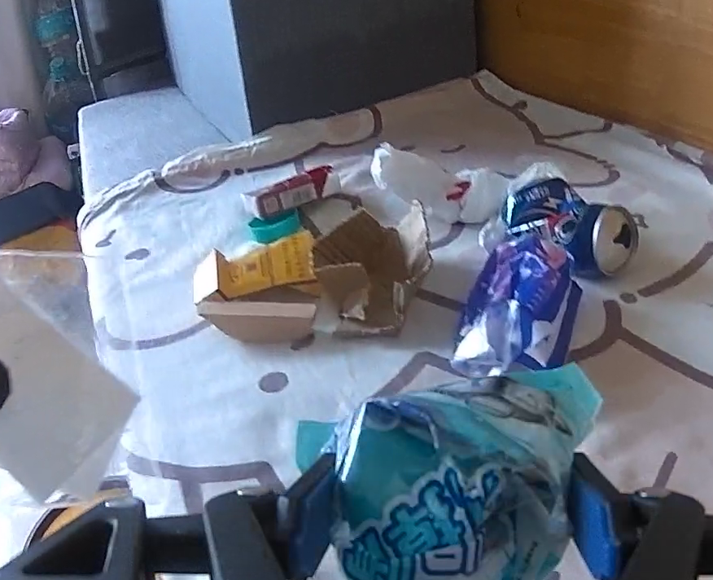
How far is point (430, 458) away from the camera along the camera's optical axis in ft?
0.390

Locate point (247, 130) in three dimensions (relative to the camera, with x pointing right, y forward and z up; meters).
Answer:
(-0.143, 0.751, 0.202)

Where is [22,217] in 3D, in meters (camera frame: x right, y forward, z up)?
(-0.868, 1.385, 0.191)

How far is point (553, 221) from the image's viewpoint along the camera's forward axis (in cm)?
42.5

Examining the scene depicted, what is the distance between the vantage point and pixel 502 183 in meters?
0.515

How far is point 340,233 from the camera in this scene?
1.487 ft

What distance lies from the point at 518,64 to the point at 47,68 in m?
1.480

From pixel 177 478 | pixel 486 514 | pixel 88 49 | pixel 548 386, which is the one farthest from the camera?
pixel 88 49

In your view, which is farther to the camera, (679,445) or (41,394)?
(679,445)

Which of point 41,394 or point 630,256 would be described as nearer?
point 41,394

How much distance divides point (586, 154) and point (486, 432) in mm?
578

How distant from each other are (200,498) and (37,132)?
167.4 cm

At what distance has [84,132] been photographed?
3.589 feet

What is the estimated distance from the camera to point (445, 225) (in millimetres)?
535

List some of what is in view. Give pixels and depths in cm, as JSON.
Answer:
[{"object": "red pack", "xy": [291, 191], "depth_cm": 56.7}, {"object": "dented blue can", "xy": [597, 236], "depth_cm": 40.7}, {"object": "crumpled teal snack wrapper", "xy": [446, 509], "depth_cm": 11.4}, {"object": "yellow box", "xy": [263, 273], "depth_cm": 46.0}, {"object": "blue-purple wrapper", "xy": [523, 305], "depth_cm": 34.6}]

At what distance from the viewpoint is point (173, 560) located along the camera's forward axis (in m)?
0.089

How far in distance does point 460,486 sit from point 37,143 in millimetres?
1809

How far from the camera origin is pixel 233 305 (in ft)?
1.433
